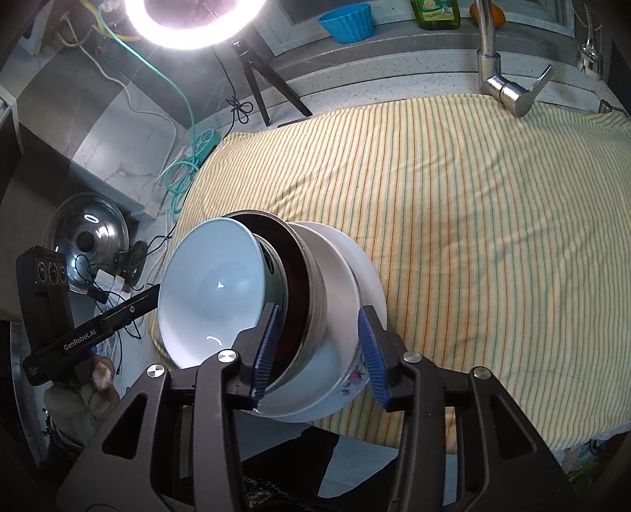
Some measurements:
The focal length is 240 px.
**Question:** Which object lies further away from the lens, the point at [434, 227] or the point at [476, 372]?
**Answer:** point at [434, 227]

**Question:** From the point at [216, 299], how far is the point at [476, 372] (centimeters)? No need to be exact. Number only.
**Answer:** 16

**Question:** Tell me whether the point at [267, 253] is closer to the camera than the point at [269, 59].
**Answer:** Yes

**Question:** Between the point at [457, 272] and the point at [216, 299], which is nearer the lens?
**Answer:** point at [216, 299]

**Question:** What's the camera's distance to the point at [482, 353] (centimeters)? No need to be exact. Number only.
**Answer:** 16

